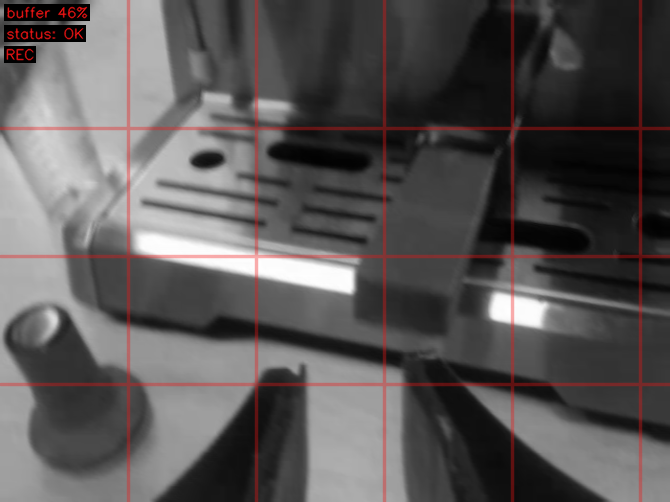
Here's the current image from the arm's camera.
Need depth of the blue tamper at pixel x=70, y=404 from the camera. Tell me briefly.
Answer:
Maybe 262 mm.
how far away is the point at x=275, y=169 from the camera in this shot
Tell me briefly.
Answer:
Estimated at 331 mm.
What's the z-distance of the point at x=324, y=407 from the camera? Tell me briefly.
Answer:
I'd estimate 294 mm.
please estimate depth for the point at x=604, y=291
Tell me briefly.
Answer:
The camera is 260 mm from the point at x=604, y=291.
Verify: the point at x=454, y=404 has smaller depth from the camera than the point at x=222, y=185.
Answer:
yes
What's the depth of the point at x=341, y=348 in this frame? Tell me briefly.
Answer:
317 mm, roughly.
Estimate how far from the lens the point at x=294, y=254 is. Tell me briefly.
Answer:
The camera is 286 mm from the point at x=294, y=254.
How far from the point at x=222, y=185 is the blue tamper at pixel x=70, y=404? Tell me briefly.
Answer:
That's roughly 125 mm.
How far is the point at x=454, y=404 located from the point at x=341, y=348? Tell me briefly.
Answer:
They're about 231 mm apart.
